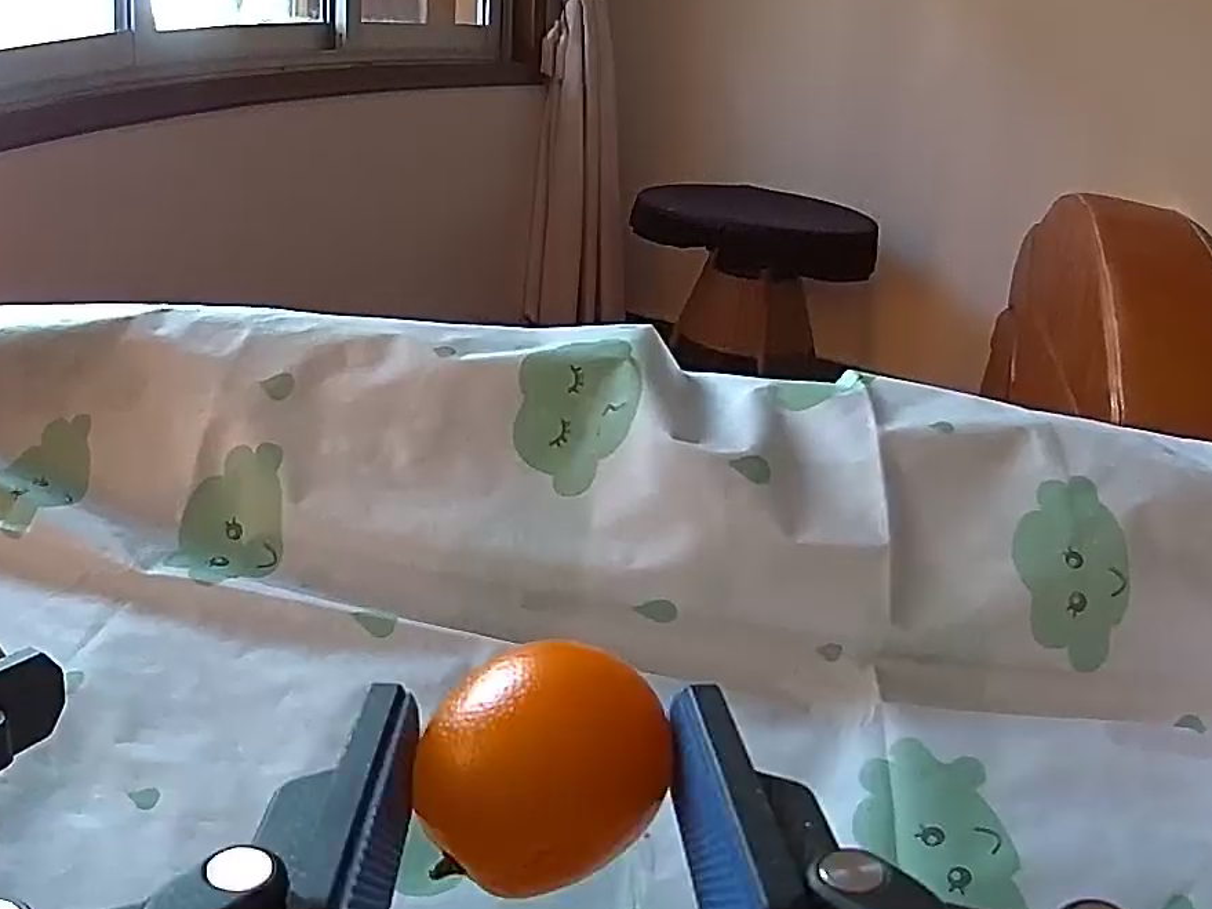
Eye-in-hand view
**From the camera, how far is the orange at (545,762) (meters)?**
0.11 meters.

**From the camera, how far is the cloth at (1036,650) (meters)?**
0.23 meters.

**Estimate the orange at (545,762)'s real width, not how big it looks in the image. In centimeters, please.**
4 centimeters.

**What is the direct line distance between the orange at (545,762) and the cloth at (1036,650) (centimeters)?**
20 centimeters.

